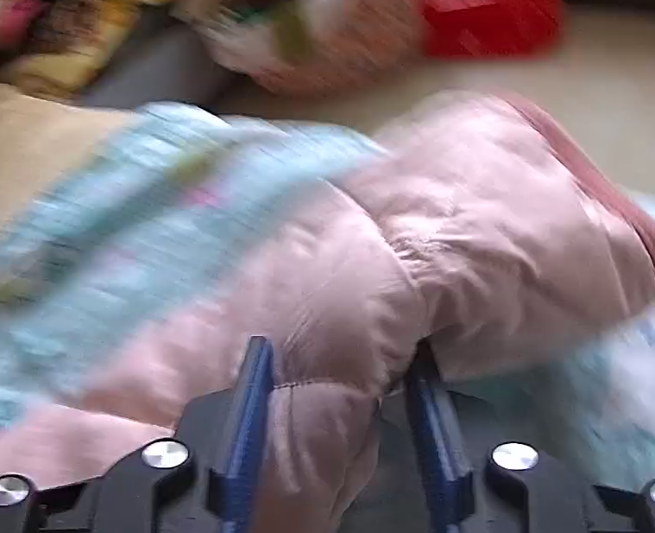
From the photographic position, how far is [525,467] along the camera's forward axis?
78mm

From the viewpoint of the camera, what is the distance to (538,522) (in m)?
0.066

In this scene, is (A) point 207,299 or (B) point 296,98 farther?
(B) point 296,98

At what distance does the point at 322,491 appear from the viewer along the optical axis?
117 millimetres

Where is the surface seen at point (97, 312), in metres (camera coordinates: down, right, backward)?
(0.027, -0.126, -0.272)

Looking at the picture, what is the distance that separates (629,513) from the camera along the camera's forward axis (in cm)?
7.2

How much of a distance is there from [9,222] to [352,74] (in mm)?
882

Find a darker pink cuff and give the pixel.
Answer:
(651, 238)

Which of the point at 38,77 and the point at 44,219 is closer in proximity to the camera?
the point at 44,219

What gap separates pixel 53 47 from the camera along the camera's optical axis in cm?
113.1

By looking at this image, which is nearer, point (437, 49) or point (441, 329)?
point (441, 329)

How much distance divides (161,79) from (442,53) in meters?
0.727

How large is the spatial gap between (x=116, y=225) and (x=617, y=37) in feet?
3.723

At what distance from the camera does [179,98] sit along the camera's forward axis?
133.9cm

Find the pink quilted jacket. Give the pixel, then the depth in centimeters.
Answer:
[429,252], 12.7 centimeters

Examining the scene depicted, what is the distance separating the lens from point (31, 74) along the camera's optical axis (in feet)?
3.661

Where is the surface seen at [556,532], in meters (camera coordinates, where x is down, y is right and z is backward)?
(0.038, 0.032, -0.064)

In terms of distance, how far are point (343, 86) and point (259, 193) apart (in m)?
0.963

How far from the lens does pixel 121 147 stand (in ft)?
1.370
